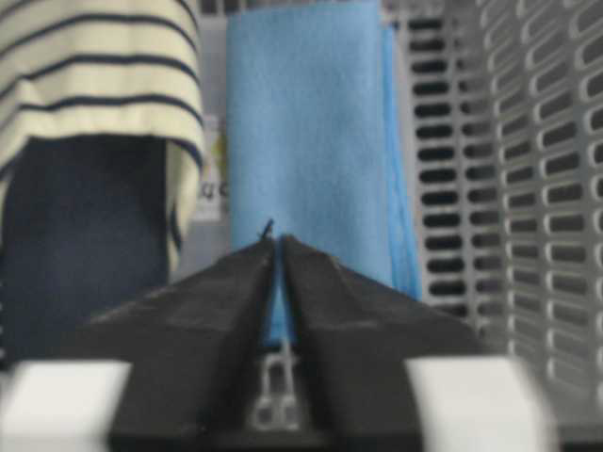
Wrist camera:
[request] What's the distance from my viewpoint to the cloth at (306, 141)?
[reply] 25.1 cm
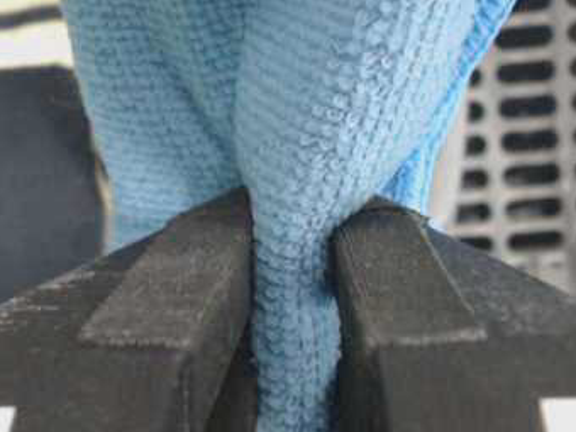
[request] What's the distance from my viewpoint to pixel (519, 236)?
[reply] 43.9 cm
